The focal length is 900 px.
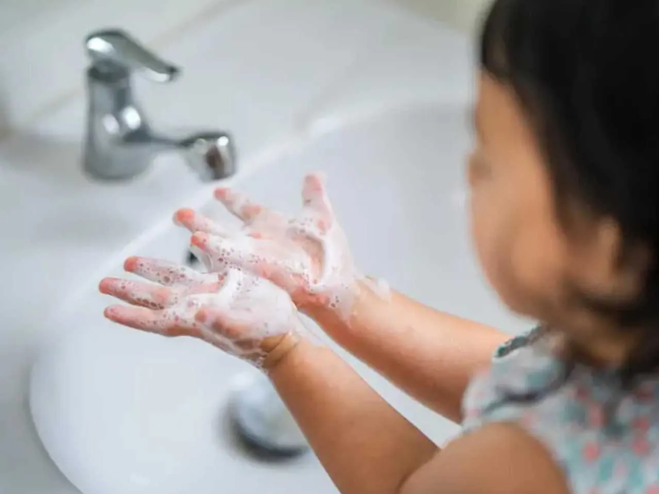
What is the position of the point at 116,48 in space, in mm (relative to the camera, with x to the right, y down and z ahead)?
(-151, -141, 641)

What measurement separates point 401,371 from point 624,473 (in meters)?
0.23

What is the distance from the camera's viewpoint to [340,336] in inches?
24.5

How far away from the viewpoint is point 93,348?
0.67m

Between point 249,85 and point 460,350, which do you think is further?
point 249,85

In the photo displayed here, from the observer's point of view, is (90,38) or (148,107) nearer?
(90,38)

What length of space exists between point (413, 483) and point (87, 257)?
0.32m

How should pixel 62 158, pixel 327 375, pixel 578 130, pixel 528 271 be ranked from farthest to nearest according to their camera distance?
pixel 62 158 > pixel 327 375 > pixel 528 271 > pixel 578 130

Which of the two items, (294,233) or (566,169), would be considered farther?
(294,233)

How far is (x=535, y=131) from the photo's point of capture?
345 millimetres

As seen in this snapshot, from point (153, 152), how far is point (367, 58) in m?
0.27

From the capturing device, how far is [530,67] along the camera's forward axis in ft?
1.09

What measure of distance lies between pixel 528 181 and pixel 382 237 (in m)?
0.50

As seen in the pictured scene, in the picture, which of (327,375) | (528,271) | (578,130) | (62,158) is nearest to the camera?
(578,130)

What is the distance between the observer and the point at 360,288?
63 centimetres

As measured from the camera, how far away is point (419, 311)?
0.63 metres

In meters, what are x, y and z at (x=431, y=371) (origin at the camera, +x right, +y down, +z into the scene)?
(0.07, 0.08, 0.60)

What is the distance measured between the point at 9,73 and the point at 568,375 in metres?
0.50

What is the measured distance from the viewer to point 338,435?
541 millimetres

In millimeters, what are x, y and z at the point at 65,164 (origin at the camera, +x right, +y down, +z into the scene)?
(-212, -66, 723)

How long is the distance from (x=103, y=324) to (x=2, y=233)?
0.32ft

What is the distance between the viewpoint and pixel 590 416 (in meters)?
0.41

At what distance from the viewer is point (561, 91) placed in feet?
1.05
